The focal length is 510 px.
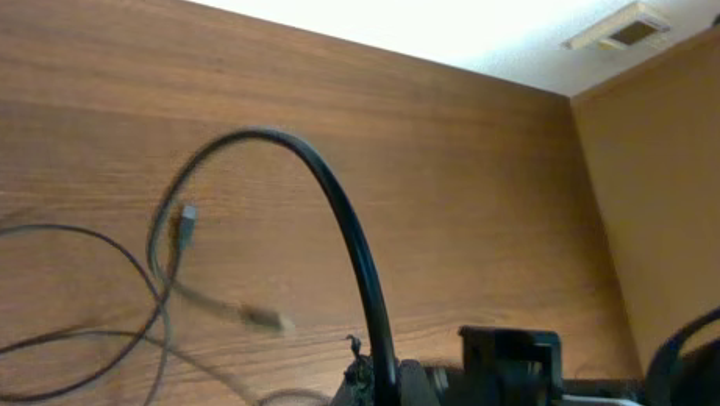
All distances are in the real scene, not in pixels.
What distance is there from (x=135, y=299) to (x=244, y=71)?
0.286 metres

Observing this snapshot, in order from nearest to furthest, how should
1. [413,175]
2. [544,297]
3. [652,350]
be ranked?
[413,175] < [544,297] < [652,350]

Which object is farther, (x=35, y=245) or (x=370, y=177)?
(x=370, y=177)

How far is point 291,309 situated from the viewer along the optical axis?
0.554 meters

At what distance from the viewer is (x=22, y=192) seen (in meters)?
0.444

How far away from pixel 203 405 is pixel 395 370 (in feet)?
1.465

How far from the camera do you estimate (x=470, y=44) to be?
79.2 centimetres

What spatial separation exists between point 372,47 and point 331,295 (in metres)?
0.374

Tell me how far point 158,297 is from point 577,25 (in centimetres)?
71.2

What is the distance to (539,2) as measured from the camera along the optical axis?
2.305 ft

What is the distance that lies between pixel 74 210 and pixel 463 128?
1.847 ft

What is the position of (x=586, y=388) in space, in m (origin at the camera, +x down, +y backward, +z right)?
(0.080, -0.212, 0.099)

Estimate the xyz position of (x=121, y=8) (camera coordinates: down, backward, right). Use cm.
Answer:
(-20.1, -54.1, -24.5)

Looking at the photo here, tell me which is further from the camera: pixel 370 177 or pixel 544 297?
pixel 544 297

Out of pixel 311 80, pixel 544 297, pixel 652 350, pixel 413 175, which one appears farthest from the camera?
pixel 652 350

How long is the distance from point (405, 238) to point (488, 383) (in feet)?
1.613

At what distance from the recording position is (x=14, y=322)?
0.416m

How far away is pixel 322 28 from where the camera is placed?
68.9cm

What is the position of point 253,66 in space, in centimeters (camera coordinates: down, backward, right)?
(-16.3, -61.6, -12.5)

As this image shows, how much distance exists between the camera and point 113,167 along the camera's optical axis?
49.1 cm

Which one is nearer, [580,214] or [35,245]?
[35,245]

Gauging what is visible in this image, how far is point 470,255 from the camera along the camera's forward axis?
2.438 ft

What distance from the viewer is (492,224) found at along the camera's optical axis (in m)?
0.793
